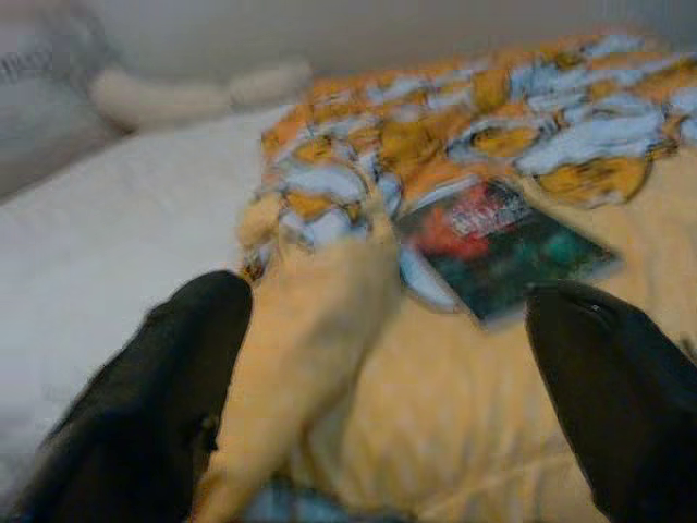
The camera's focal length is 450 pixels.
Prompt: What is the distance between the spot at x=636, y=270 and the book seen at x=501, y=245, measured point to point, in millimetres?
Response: 115 mm

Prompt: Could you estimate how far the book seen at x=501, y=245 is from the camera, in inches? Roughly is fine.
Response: 17 in

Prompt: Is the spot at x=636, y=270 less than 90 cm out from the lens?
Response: Yes

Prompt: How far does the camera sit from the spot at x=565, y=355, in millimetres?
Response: 86 mm

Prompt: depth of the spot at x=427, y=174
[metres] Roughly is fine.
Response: 0.63 m

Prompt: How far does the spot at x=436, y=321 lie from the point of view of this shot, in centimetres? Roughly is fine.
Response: 38 cm

